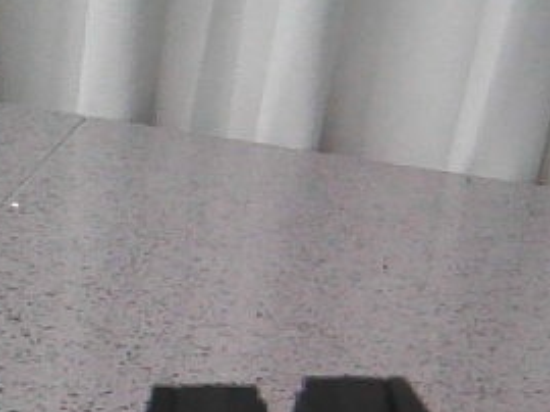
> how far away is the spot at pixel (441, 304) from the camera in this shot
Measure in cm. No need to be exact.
It's about 49 centimeters away.
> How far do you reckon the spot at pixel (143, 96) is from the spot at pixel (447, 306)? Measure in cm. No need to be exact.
32 centimeters or so.
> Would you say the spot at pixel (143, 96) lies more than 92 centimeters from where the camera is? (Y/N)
N
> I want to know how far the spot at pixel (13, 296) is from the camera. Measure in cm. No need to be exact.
It's 42 centimeters away.
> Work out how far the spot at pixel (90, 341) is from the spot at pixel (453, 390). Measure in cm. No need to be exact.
That's roughly 15 centimeters.
